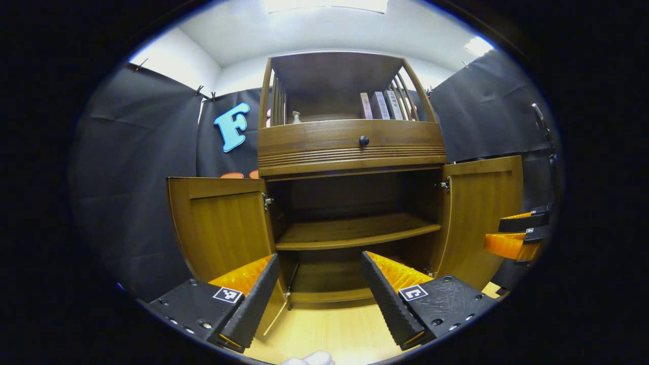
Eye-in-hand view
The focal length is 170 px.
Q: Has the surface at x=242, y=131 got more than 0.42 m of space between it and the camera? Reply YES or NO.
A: YES
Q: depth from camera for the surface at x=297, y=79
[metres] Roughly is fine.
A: 0.60 m
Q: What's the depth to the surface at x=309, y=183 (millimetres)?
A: 739 mm
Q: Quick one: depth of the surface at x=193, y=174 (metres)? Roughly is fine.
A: 0.72 m
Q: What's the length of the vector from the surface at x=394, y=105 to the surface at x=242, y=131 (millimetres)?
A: 836 mm
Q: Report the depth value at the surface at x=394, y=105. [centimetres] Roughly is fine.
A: 60 cm
